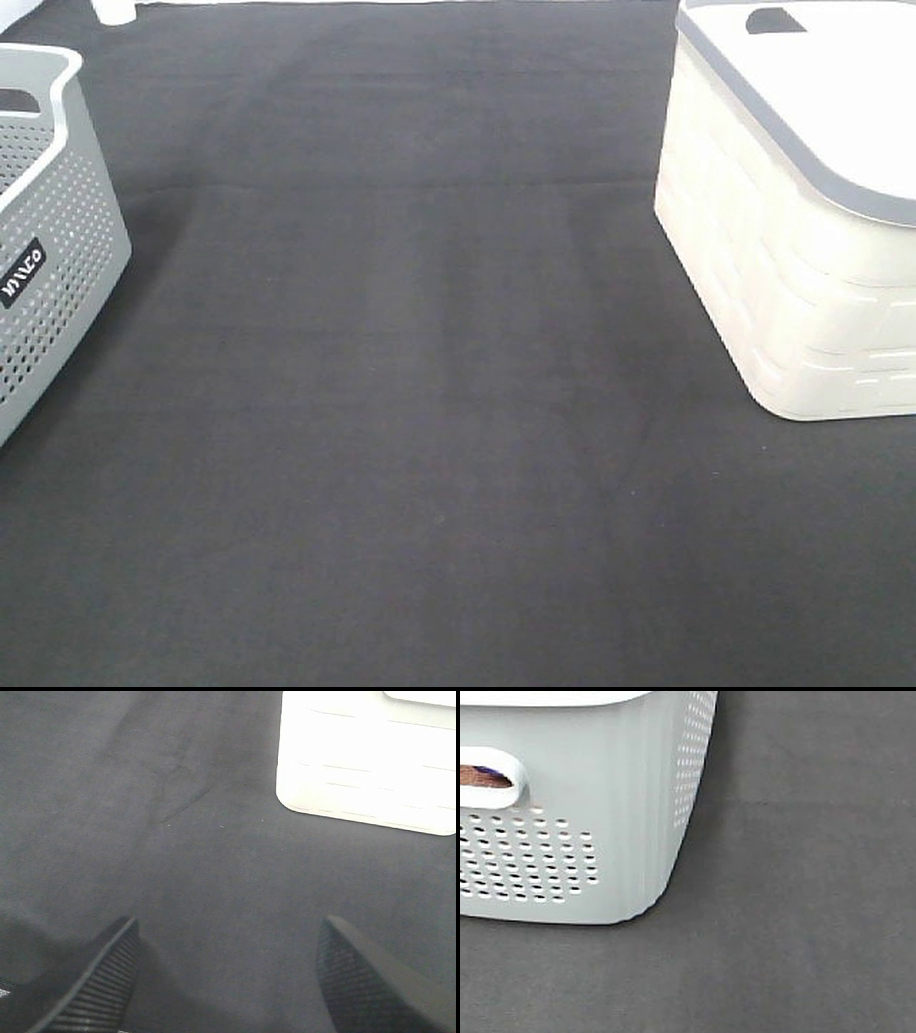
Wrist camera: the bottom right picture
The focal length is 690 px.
does the spot at pixel (501, 875) sit further than 18 inches away from the lens -> No.
How far do you reckon the grey basket at pixel (586, 826) is from the spot at pixel (860, 726)? -> About 11.3 inches.
How far is the grey basket at pixel (586, 826) from me, looking through this camera? -> About 12.5 inches.
How far back from the spot at pixel (470, 827) is the spot at pixel (698, 820) along the optical axis? -> About 5.5 inches.
How long would a straight line from the spot at pixel (698, 820) to the spot at pixel (501, 875) be? -> About 6.0 inches.
Which is the more distant of the spot at pixel (860, 726) and the spot at pixel (525, 893)? -> The spot at pixel (860, 726).
